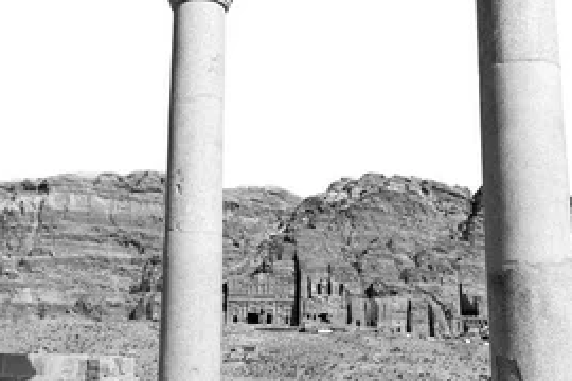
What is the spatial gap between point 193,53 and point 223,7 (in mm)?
859

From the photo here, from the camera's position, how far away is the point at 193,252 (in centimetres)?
1046

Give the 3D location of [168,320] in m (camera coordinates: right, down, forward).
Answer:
(-1.55, 1.70, 10.45)

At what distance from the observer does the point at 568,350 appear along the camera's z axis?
7085 millimetres

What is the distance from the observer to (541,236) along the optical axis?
23.7 feet

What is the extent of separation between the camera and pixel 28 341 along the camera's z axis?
66.4m

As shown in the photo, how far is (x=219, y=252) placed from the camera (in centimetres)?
1063

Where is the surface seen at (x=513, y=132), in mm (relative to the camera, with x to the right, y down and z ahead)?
(2060, -536, 7417)

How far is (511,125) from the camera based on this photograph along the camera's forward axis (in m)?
7.43

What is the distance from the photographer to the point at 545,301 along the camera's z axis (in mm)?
7084

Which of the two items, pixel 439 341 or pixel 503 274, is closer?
pixel 503 274

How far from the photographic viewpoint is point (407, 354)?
163ft

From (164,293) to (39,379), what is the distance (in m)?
7.90

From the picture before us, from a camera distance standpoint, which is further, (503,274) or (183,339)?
(183,339)

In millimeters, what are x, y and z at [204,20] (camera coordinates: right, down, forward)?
(-1139, -2371, 10968)

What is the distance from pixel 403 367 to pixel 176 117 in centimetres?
3711

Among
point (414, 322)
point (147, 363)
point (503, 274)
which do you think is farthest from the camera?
point (414, 322)

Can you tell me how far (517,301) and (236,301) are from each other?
242 ft

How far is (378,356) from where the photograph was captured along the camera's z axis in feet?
161

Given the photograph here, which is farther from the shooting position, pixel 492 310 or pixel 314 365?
pixel 314 365

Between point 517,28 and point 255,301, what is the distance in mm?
73688

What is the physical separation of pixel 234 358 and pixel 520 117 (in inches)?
1801

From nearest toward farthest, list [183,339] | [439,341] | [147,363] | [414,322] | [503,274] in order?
[503,274]
[183,339]
[147,363]
[439,341]
[414,322]
